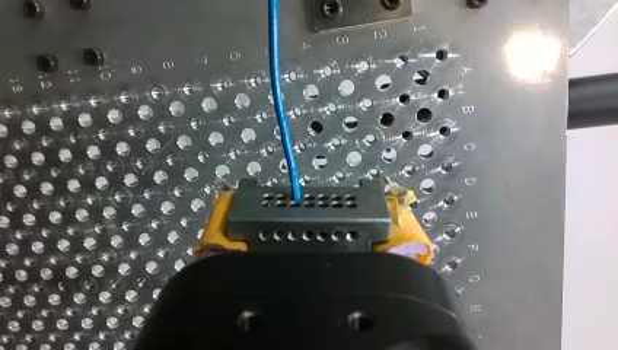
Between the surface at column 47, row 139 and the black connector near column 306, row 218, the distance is 24 cm.
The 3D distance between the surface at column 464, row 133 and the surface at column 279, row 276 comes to 21 cm.
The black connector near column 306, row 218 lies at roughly 11 cm from the camera.
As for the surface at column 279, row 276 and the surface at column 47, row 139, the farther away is the surface at column 47, row 139.
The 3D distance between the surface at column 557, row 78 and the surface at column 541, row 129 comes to 3 cm.
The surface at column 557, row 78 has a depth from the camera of 25 cm.
